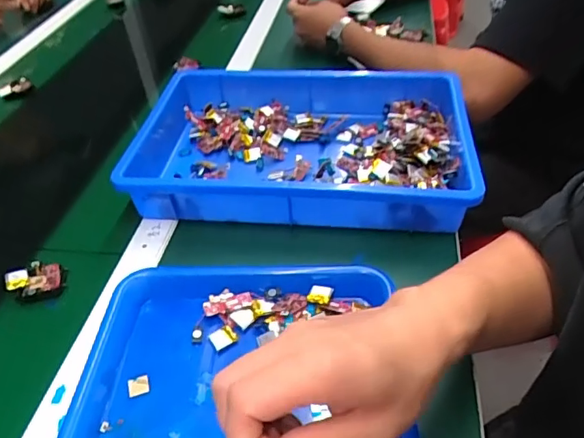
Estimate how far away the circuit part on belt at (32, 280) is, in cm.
50.0
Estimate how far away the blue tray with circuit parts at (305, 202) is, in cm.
60.4
